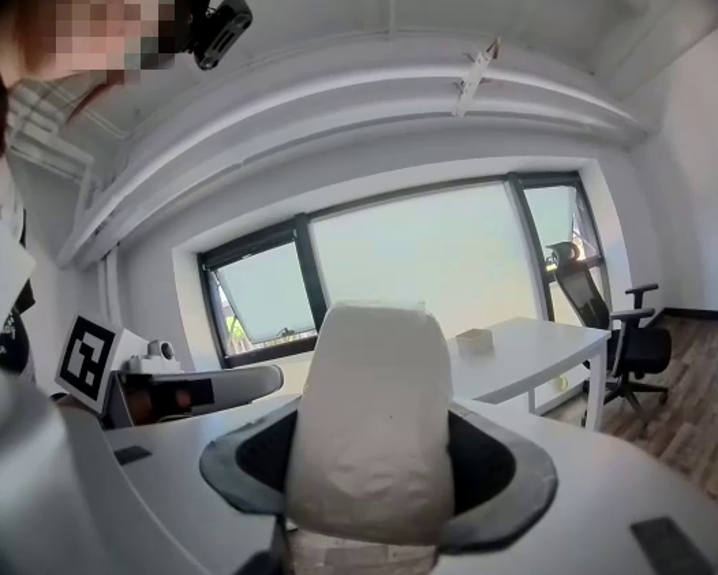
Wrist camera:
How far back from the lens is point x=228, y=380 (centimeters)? 13.2 cm or so.
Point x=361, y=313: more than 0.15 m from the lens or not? No.
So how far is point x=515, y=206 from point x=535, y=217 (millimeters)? Roughly 299 mm in a straight line.
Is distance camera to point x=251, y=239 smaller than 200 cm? Yes.
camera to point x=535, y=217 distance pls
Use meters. 1.390 m from the camera.
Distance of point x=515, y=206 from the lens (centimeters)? Roughly 132.9 cm from the viewpoint.
